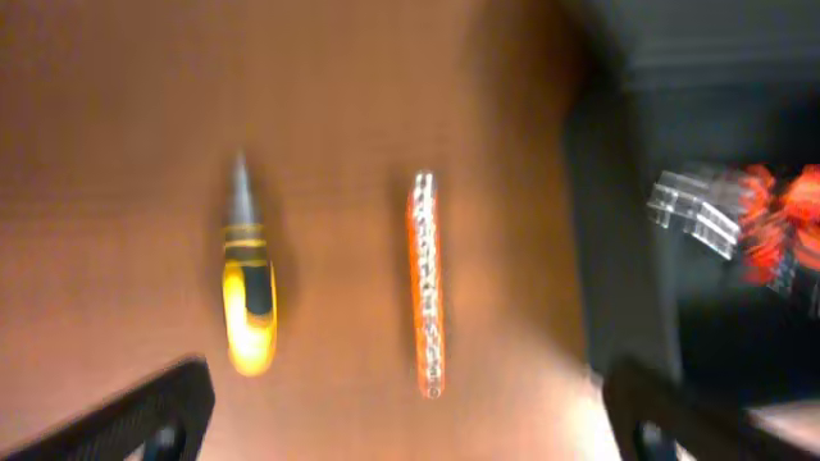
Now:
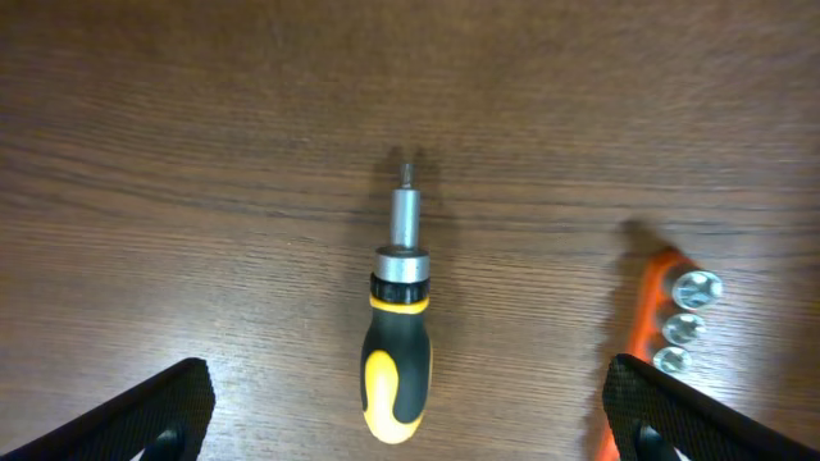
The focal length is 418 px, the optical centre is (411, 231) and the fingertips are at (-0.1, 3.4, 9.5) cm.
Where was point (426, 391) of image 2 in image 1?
[270, 304]
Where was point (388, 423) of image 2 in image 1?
[244, 331]
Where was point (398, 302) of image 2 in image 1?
[241, 238]
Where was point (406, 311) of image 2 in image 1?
[247, 244]
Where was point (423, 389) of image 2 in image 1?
[268, 302]
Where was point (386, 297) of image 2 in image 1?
[232, 237]
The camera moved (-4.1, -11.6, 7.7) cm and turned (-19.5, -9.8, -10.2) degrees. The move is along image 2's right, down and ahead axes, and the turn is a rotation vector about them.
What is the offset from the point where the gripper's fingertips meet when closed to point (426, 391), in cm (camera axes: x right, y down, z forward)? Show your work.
Same point in image 1: (270, 304)
Lens distortion: small
Corrected for the turn = (270, 304) rotated by (19.5, 9.8, 10.2) degrees = (348, 142)
Parallax in y = 142 - 391 = -249 px
Pixels from centre = 142 - 231 = -89 px
Depth = (focal length × move down - pixels from centre × move ahead) / parallax = (418 × (-11.6) - (-89) × 7.7) / (-249) = (-4848.8 - (-685.3)) / (-249) = -4163.5 / (-249) = 16.7 cm
Right of the camera = (x - centre x) × depth / focal length = (426 - 411) × 16.7 / 418 = 0.6 cm
Down from the camera = (y - centre y) × depth / focal length = (391 - 231) × 16.7 / 418 = 6.4 cm
From the fingertips = (right, down, depth) - fingertips = (0.6, 6.4, 16.7) - (-0.1, 3.4, 9.5) = (0.7, 3.0, 7.2) cm
If I closed now, would that point be between the fingertips? no
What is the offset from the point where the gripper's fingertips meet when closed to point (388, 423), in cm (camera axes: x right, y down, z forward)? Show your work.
Same point in image 1: (244, 331)
Lens distortion: small
Corrected for the turn = (244, 331) rotated by (19.5, 9.8, 10.2) degrees = (322, 163)
Parallax in y = 163 - 423 = -260 px
Pixels from centre = 163 - 231 = -68 px
Depth = (focal length × move down - pixels from centre × move ahead) / parallax = (418 × (-11.6) - (-68) × 7.7) / (-260) = (-4848.8 - (-523.6)) / (-260) = -4325.2 / (-260) = 16.6 cm
Right of the camera = (x - centre x) × depth / focal length = (388 - 411) × 16.6 / 418 = -0.9 cm
Down from the camera = (y - centre y) × depth / focal length = (423 - 231) × 16.6 / 418 = 7.6 cm
From the fingertips = (right, down, depth) - fingertips = (-0.9, 7.6, 16.6) - (-0.1, 3.4, 9.5) = (-0.8, 4.2, 7.1) cm
If I closed now, would that point be between the fingertips? no
